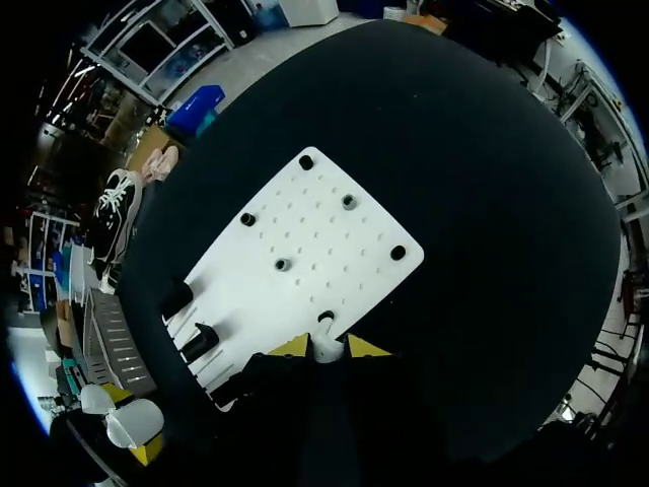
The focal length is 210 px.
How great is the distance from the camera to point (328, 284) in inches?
7.25

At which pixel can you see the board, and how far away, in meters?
(305, 233), 0.193 meters

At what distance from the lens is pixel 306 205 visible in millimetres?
196

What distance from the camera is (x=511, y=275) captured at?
0.155 meters

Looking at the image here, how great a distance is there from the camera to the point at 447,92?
0.609 ft

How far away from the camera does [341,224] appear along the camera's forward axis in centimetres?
18.7

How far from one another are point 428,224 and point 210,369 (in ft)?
0.938

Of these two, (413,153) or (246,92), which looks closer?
(413,153)

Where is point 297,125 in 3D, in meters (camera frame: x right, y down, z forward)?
(-0.037, -0.154, 0.219)

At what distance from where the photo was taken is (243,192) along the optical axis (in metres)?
0.222

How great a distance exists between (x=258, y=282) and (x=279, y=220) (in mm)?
63

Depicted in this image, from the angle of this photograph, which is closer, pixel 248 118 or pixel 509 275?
pixel 509 275

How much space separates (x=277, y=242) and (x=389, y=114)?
18.9 centimetres

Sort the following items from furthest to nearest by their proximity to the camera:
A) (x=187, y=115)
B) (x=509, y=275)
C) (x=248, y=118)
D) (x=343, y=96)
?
(x=187, y=115) → (x=248, y=118) → (x=343, y=96) → (x=509, y=275)

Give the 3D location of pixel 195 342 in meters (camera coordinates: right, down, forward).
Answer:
(-0.141, 0.093, 0.180)

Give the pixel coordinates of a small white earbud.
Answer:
[327,351]

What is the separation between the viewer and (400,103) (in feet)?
0.644

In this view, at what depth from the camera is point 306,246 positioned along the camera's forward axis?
191 mm

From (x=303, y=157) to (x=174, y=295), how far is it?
0.661 ft
